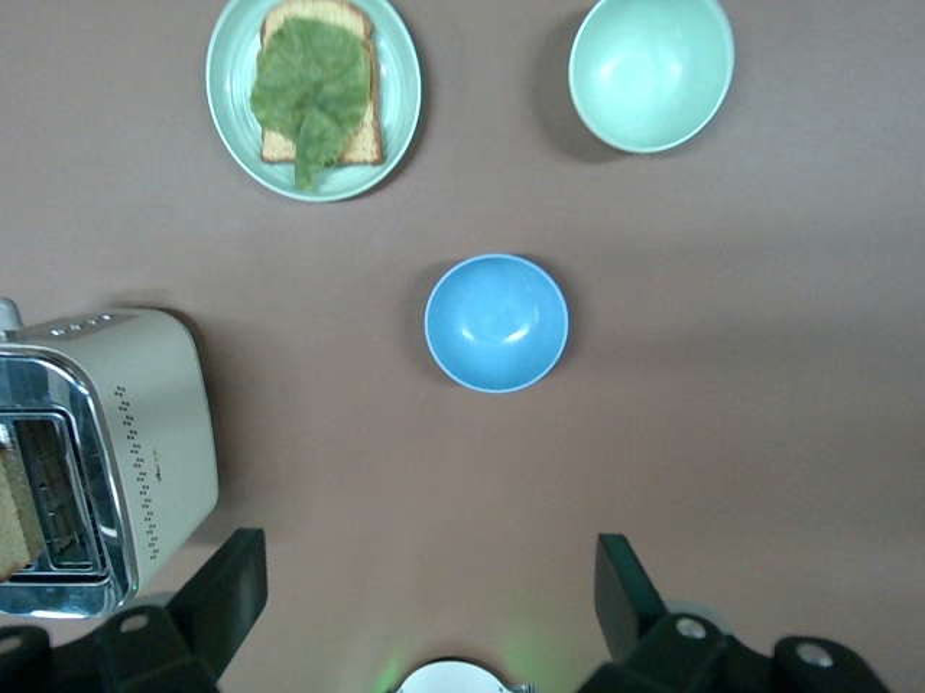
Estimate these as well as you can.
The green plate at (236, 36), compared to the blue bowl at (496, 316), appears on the left side in the image.
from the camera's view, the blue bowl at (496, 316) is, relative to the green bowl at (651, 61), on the left.
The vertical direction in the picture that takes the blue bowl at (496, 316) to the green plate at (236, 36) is up.
